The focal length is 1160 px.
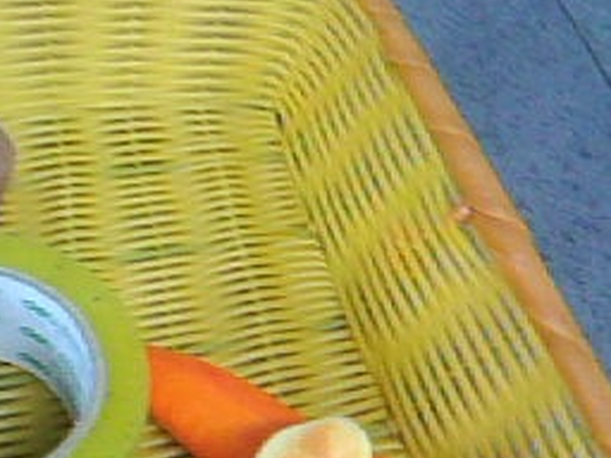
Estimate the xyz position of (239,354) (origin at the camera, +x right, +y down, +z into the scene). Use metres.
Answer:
(-0.024, 0.046, 0.432)

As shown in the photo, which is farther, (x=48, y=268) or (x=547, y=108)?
(x=547, y=108)

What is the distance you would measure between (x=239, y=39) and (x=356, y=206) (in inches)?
3.60

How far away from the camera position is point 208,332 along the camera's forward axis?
17.16 inches

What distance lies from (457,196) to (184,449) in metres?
0.126

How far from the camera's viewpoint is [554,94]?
56.1cm

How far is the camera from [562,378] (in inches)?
14.52

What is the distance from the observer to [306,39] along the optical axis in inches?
19.02

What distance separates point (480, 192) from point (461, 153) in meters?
0.018

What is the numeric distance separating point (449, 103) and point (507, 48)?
0.542ft

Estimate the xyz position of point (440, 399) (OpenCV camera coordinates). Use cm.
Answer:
(4.5, 5.8, 40.6)

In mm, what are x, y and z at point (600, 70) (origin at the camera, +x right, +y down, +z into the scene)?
(136, -73, 580)

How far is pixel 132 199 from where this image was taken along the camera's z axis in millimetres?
474

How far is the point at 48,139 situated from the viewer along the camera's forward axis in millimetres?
483

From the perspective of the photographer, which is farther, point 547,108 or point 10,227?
point 547,108

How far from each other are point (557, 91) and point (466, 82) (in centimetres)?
4.2

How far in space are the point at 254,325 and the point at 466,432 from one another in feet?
0.300

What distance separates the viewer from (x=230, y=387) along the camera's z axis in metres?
0.396

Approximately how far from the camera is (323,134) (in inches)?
18.53

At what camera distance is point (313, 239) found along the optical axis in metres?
0.470
